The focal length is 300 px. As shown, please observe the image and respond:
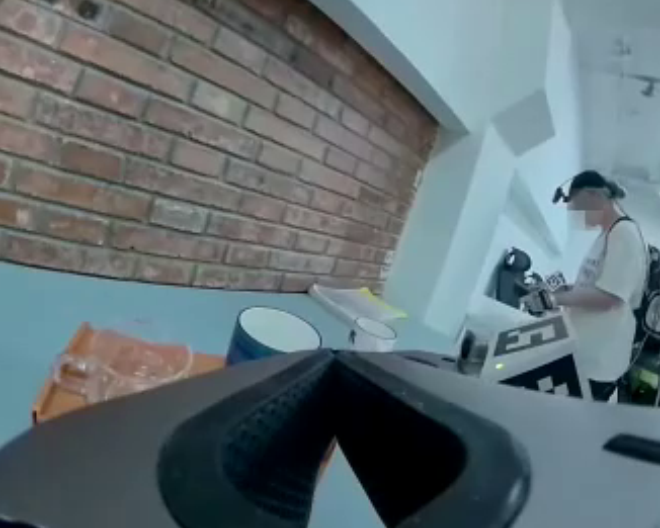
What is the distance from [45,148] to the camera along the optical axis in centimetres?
35.3

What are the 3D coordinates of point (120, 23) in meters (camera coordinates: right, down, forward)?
(-0.344, -0.374, 0.338)

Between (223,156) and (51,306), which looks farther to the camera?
(223,156)

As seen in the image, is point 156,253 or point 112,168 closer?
point 112,168

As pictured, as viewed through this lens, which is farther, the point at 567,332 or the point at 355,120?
the point at 355,120

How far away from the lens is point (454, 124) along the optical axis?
904mm

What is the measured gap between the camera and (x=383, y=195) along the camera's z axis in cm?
94.4

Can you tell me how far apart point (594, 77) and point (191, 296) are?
3.622m

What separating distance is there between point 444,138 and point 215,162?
0.822 metres

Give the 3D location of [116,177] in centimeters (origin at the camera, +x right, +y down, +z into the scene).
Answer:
(-36.9, -13.8, 44.8)

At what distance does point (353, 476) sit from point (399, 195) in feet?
2.798

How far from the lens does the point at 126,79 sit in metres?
0.389

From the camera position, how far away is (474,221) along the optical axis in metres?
1.043

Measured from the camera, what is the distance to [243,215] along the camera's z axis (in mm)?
648

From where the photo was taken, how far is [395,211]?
1.018 metres

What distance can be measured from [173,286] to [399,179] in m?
0.748

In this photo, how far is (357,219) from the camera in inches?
35.47
